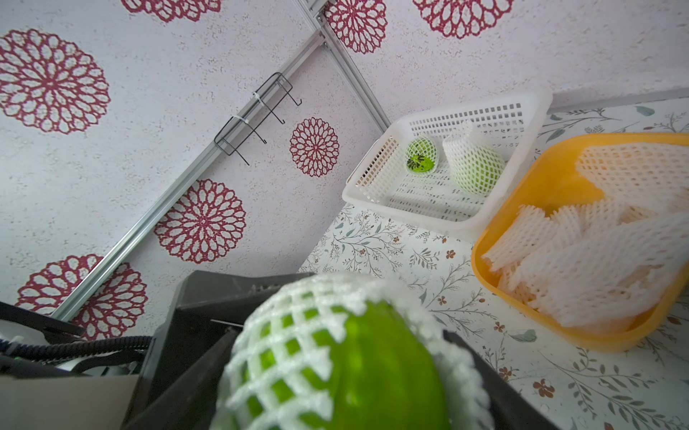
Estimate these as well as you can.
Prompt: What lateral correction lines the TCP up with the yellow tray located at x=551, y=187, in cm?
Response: Right: 31.2 cm

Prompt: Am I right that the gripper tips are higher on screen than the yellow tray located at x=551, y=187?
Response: No

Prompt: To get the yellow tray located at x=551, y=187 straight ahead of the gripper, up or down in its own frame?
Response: Down

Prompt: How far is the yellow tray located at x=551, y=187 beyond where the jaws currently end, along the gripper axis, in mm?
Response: 277 mm

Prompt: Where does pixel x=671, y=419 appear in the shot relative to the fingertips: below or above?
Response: Below

